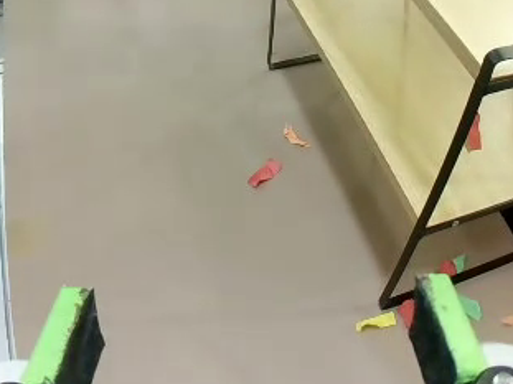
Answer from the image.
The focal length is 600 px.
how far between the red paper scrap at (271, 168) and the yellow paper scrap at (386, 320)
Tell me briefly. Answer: Straight line: 9.5in.
